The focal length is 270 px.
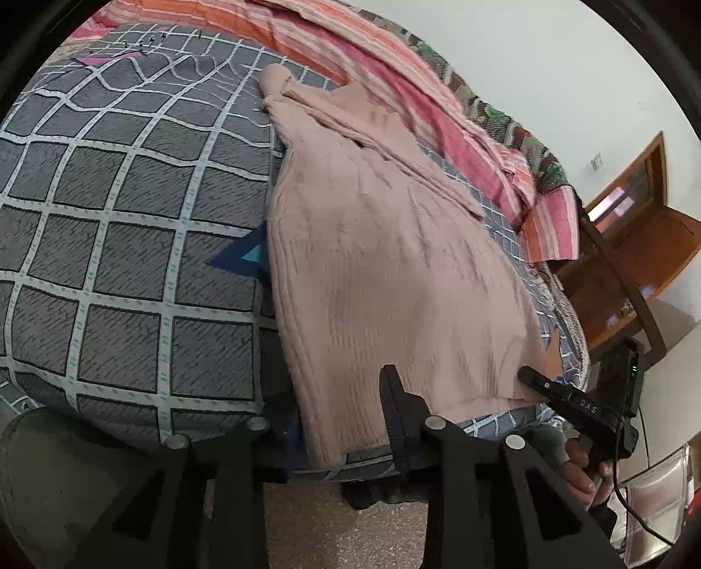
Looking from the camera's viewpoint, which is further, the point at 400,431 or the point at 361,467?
the point at 361,467

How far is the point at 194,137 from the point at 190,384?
13.3 centimetres

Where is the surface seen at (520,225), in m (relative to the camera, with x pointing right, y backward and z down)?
(0.523, -0.664, -0.238)

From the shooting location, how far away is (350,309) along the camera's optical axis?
0.13 m

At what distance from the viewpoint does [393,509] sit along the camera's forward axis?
59.5 centimetres

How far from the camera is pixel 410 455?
0.07 metres

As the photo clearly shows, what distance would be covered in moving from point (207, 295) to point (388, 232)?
0.12m

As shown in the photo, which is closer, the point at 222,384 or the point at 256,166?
the point at 222,384

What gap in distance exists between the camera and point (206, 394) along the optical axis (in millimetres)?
92

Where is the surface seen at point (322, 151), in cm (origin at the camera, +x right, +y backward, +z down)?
(-1.8, -17.4, -11.2)

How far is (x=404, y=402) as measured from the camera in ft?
0.30

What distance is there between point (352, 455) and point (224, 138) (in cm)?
19.4

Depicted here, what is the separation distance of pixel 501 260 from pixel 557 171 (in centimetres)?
61.9

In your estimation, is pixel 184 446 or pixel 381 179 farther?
pixel 381 179

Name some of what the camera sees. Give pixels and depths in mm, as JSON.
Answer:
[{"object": "striped pink-and-orange blanket", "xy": [394, 75], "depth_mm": 387}, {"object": "pale pink ribbed knit garment", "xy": [386, 272], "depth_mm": 154}]

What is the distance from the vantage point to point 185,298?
9.7 centimetres

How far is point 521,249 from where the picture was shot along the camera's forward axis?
23.86 inches

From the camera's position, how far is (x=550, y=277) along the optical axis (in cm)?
66.6
